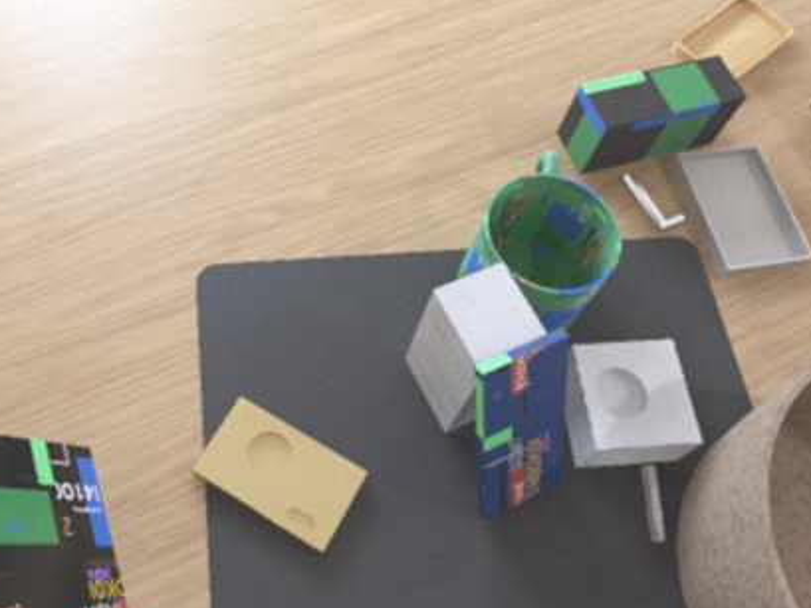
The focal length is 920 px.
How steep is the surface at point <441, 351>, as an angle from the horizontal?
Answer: ~90°.
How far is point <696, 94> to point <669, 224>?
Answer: ~8.8 cm.
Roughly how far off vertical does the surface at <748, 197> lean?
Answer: ~90°.
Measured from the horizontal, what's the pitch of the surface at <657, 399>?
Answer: ~2°.
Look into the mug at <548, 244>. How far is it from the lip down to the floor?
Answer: ~7.4 cm.
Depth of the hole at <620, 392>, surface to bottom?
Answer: ~0.8 cm.
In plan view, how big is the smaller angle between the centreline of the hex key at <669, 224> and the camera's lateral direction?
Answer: ~63°.
